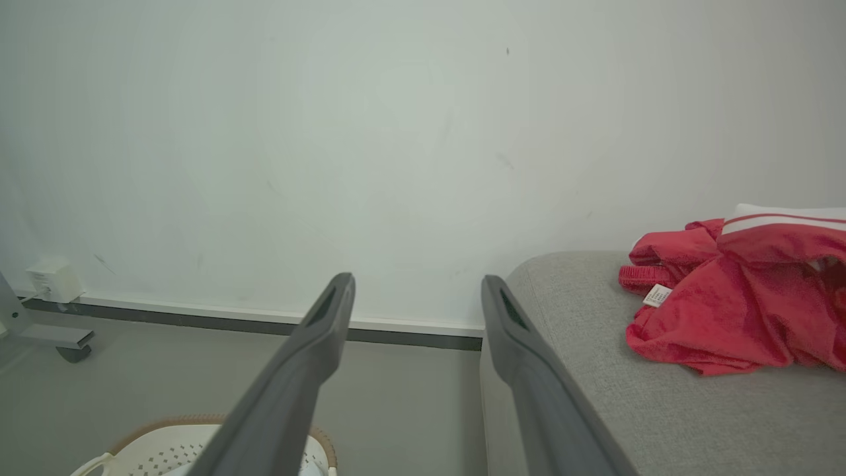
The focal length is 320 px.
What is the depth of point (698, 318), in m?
0.25
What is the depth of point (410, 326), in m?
0.73
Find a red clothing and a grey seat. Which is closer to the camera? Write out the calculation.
Red clothing: at (750, 315), depth ≈ 24.5 cm
Grey seat: at (753, 424), depth ≈ 20.6 cm
Compare the depths: 20.6 < 24.5
Answer: grey seat
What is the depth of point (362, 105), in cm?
52.2
